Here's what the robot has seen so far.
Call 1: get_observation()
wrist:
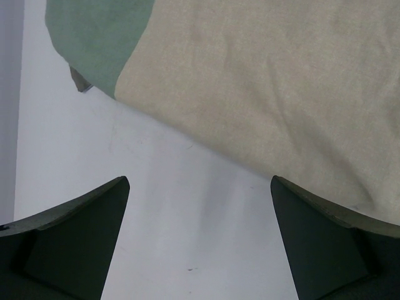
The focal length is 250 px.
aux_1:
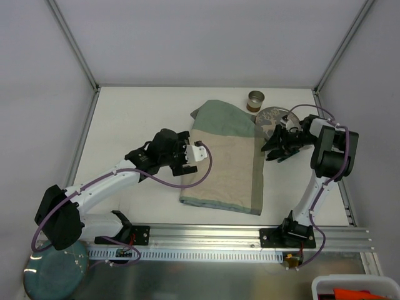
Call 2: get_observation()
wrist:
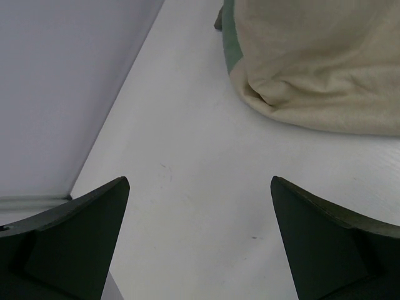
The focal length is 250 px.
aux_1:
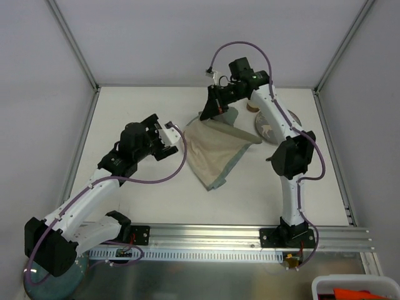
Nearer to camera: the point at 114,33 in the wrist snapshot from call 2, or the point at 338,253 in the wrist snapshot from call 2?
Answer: The point at 338,253 in the wrist snapshot from call 2
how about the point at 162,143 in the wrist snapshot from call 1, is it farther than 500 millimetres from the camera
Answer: No
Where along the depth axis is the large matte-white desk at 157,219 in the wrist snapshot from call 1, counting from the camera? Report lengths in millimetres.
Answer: ~338 millimetres
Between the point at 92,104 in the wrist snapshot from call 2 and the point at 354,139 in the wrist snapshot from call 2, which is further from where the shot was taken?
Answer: The point at 92,104 in the wrist snapshot from call 2
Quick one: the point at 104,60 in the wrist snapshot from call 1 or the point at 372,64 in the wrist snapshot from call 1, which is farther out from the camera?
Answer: The point at 104,60 in the wrist snapshot from call 1
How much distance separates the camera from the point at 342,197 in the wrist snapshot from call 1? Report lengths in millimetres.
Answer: ~208 millimetres
